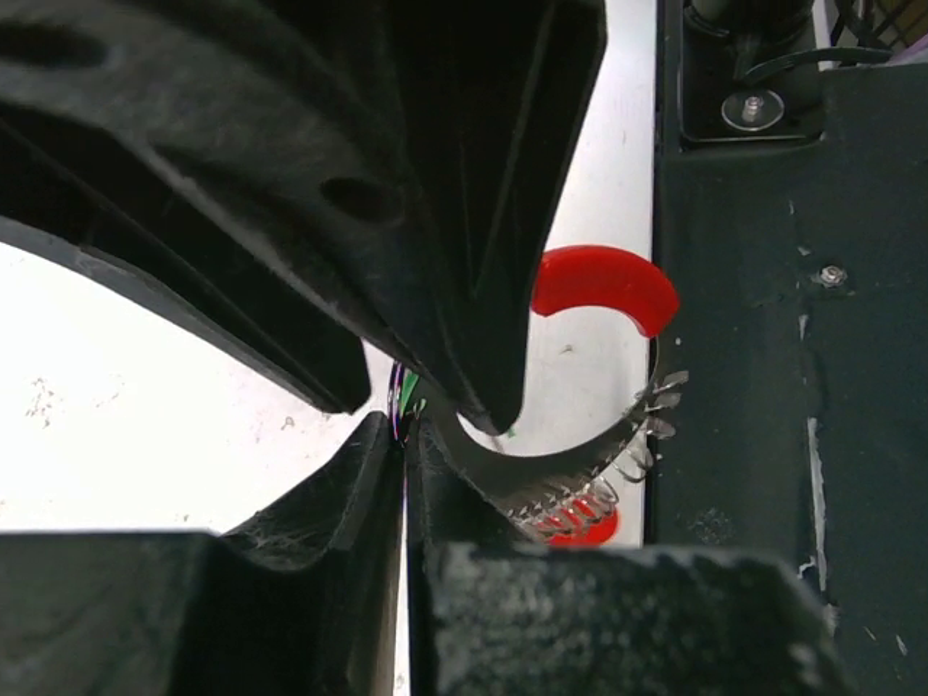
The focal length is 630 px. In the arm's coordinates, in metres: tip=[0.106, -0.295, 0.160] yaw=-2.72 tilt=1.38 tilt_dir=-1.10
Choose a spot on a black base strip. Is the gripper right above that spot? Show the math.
Black base strip: pixel (828, 437)
Spot straight below the gripper: (495, 548)
Gap right in the image ~ 0.144 m
Gap up in the image ~ 0.040 m
Image right, in the arm's axes = (cos(yaw), sin(yaw)) = (cos(-2.72), sin(-2.72)) = (-0.912, -0.409)
Image up, in the arm's axes = (-sin(yaw), cos(yaw)) = (0.409, -0.912)
Move = gap right * image right + gap up * image up = 0.144 * (-0.912, -0.409) + 0.040 * (0.409, -0.912) = (-0.115, -0.095) m
New position = tip + move = (0.106, -0.295) + (-0.115, -0.095) = (-0.009, -0.390) m
Distance to move = sqrt((-0.115)**2 + (-0.095)**2) = 0.149 m
Lined up (within 0.02 m)? 0.149 >= 0.02, so no
